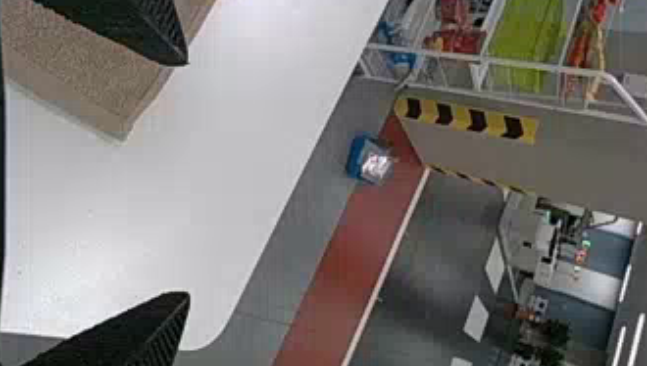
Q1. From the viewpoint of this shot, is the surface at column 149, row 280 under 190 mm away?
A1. no

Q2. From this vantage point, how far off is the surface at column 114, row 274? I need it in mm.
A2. 379 mm

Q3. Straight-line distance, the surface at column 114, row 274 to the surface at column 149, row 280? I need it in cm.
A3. 3.7 cm

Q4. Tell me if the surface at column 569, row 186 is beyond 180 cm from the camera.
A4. yes

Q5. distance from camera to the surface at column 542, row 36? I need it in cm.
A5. 146.0 cm

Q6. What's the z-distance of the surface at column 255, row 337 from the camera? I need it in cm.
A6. 195.0 cm

